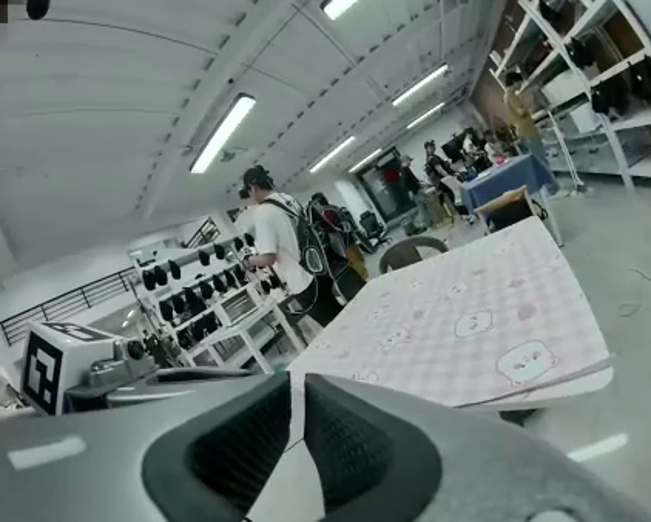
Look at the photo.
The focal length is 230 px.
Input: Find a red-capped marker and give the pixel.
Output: I don't see any red-capped marker in this image.
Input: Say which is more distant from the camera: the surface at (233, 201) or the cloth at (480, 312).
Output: That's the surface at (233, 201).
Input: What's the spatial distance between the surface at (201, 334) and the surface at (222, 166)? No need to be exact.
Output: About 2.6 metres, straight-line.
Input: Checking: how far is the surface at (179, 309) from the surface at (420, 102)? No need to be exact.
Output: About 6.3 metres, straight-line.
